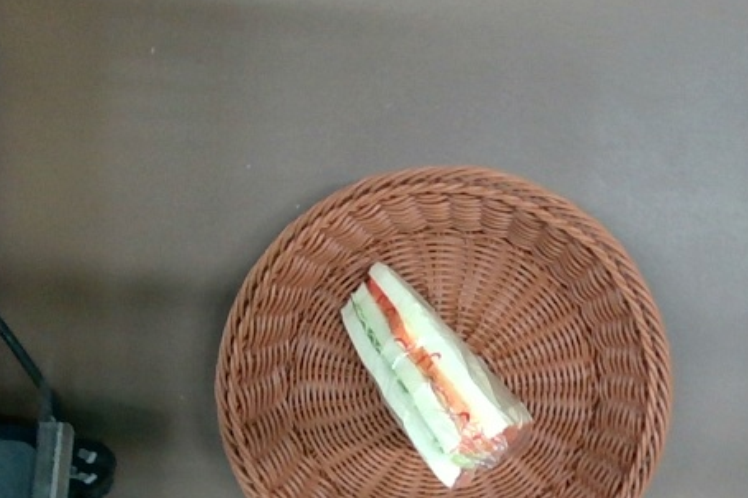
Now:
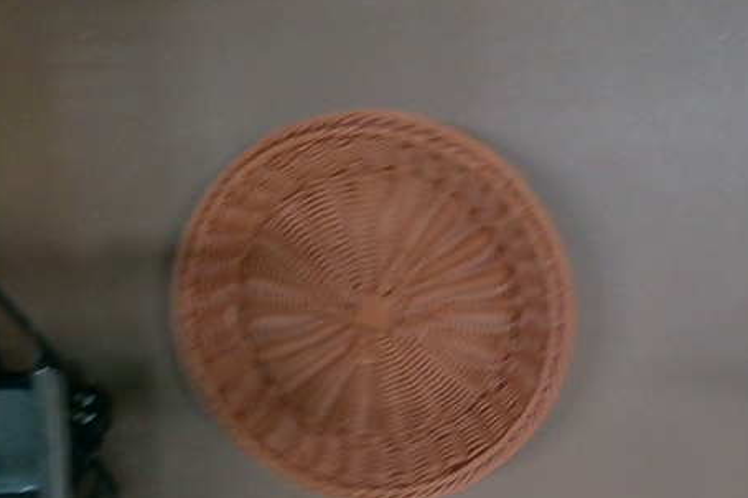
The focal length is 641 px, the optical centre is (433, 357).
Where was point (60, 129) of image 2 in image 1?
[106, 149]
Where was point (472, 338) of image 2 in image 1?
[543, 425]
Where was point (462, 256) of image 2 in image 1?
[545, 334]
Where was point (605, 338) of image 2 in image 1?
[683, 436]
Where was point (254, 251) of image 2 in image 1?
[312, 307]
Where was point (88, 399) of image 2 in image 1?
[90, 457]
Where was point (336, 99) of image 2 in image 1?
[426, 152]
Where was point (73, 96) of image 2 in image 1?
[128, 115]
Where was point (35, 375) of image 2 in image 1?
[40, 427]
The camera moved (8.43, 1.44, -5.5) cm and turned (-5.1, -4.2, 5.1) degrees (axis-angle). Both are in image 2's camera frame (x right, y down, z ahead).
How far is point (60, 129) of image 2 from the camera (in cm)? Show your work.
Match in image 1: (106, 149)
Lens distortion: small
Corrected for the turn = (106, 149) rotated by (5.1, 4.2, -5.1) degrees = (135, 121)
Parallax in x = 135 - 60 = 75 px
Pixels from centre = 135 - 433 = -298 px
Depth = (focal length * move right - pixels from centre * move ahead) / parallax = (641 * 8.43 - (-298) * (-5.5)) / 75 = (5403.63 - 1639) / 75 = 3764.63 / 75 = 50.2 cm
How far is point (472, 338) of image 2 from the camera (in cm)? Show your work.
Match in image 1: (543, 425)
Lens distortion: small
Corrected for the turn = (543, 425) rotated by (5.1, 4.2, -5.1) degrees = (595, 356)
Parallax in x = 595 - 472 = 123 px
Pixels from centre = 595 - 433 = 162 px
Depth = (focal length * move right - pixels from centre * move ahead) / parallax = (641 * 8.43 - 162 * (-5.5)) / 123 = (5403.63 - (-891)) / 123 = 6294.63 / 123 = 51.2 cm
